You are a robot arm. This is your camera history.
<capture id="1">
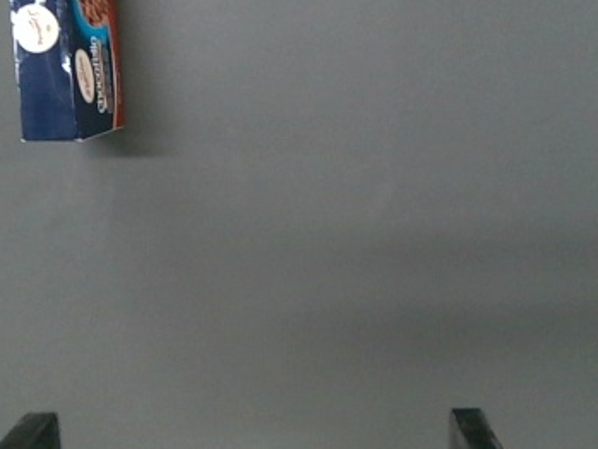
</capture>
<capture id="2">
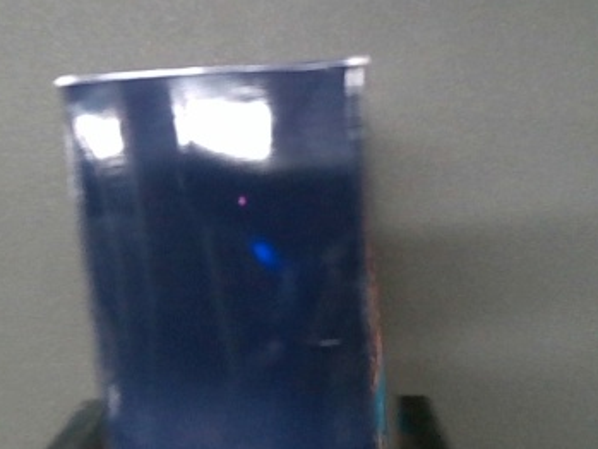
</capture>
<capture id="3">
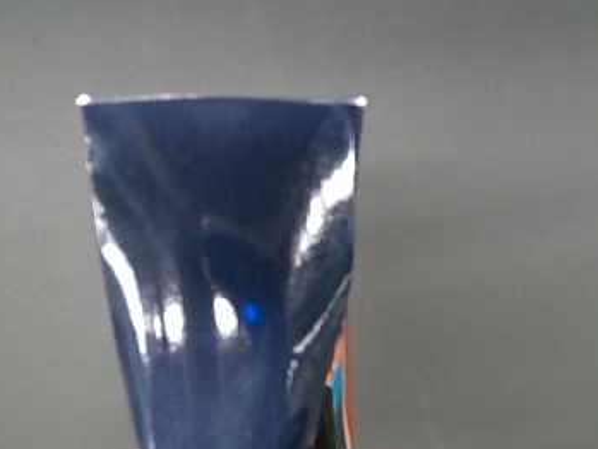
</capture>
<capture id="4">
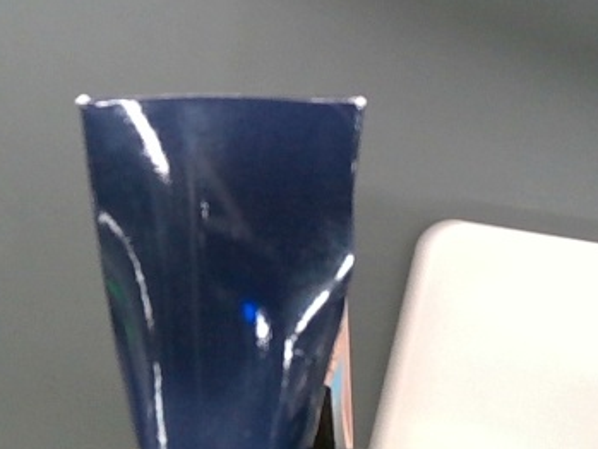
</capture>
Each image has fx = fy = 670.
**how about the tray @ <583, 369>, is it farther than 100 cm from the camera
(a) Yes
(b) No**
(b)

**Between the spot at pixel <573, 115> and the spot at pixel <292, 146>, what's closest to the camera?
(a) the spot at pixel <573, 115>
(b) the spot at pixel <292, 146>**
(b)

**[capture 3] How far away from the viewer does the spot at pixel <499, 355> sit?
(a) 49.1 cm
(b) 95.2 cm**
(a)

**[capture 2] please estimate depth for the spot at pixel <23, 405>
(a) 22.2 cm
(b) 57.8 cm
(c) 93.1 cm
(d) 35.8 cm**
(a)

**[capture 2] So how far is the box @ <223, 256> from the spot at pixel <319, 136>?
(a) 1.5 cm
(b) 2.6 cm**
(b)

